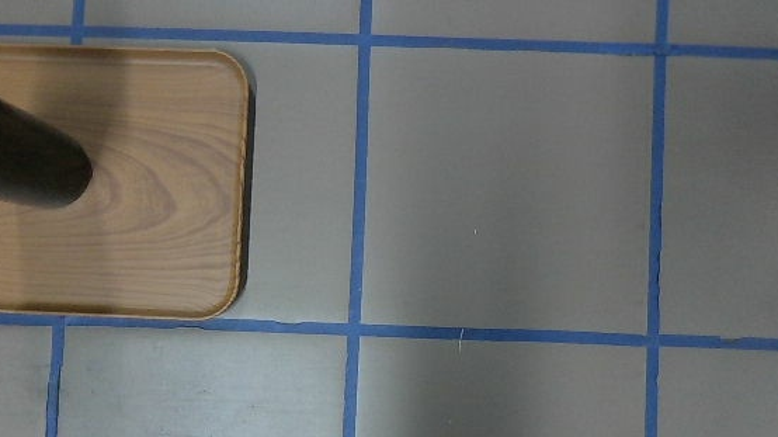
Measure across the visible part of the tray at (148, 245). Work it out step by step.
Physical size ≈ 22.0 cm
Edge pixels: (80, 312), (88, 47)
Size in pixels = √((88 − 80)² + (312 − 47)²) = 265 px
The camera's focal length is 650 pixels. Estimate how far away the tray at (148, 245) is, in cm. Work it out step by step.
Depth = focal length × physical size ÷ size in pixels = 650 × 22.0 ÷ 265 = 54.0 cm
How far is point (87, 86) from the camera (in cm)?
54.0
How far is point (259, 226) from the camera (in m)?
0.533
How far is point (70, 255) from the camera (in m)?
0.533
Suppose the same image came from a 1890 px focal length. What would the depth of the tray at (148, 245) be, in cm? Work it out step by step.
Depth = focal length × physical size ÷ size in pixels = 1890 × 22.0 ÷ 265 = 156.9 cm
